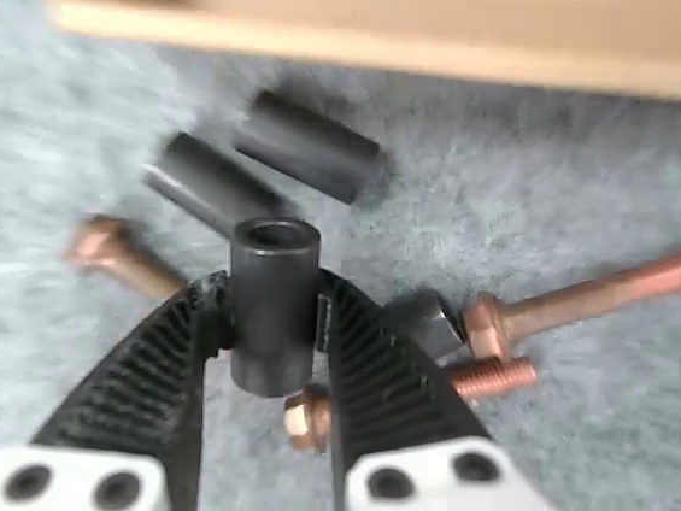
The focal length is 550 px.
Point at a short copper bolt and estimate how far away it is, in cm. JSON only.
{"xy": [101, 245], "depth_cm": 16.4}
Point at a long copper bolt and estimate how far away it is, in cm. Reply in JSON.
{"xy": [495, 324], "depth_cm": 15.1}
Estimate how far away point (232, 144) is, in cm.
15.7
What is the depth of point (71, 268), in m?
0.176
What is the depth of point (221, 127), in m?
0.156
